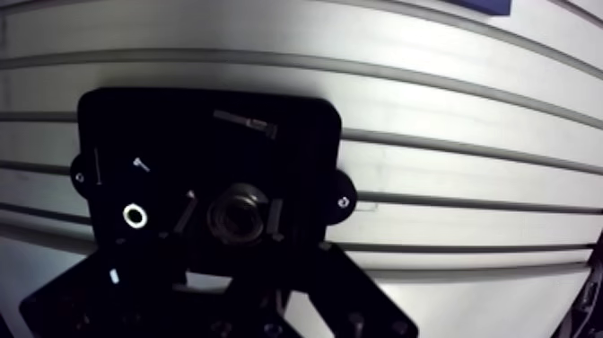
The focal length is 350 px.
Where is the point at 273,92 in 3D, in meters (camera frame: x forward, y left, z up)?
(0.242, 0.018, 0.062)

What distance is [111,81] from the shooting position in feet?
0.761

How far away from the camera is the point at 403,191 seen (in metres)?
0.275

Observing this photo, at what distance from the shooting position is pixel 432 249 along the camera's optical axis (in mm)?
302

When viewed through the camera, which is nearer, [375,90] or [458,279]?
[375,90]

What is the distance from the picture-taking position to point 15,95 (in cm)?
22.8

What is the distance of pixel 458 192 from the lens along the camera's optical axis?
278mm

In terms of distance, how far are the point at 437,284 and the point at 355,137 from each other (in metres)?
0.173

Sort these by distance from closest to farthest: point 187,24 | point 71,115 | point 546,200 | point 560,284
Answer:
1. point 187,24
2. point 71,115
3. point 546,200
4. point 560,284

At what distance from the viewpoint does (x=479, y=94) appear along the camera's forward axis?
0.810 feet

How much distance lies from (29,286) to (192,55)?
333 millimetres

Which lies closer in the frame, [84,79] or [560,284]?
[84,79]

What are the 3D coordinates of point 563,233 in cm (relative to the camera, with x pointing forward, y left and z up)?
(30.4, -30.3, -6.3)

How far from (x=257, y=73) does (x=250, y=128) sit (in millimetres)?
40

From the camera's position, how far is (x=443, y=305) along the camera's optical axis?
32.1 centimetres

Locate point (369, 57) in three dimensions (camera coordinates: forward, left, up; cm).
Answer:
(23.2, -5.1, 8.6)

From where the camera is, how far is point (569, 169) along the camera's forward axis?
0.274 metres

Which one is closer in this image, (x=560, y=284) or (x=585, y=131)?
(x=585, y=131)

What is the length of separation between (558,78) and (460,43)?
0.370 feet

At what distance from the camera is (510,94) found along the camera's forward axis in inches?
9.69

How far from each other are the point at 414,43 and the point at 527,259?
0.270m

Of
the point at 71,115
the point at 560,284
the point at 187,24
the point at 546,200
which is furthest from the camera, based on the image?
the point at 560,284

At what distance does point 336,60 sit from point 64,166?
252mm
